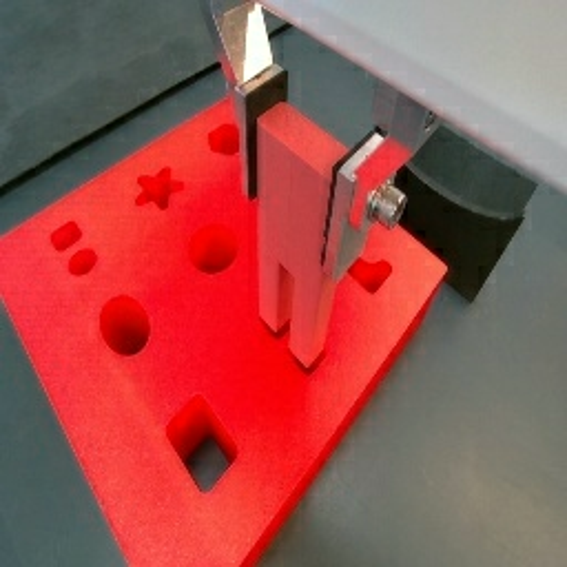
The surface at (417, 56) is 0.196 m above the table.
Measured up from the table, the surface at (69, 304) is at 0.049 m.
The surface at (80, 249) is 0.049 m above the table.
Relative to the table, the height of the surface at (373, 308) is 0.049 m.
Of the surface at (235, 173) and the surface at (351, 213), the surface at (235, 173) is lower.
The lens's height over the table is 0.229 m.
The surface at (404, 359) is 0.000 m above the table.
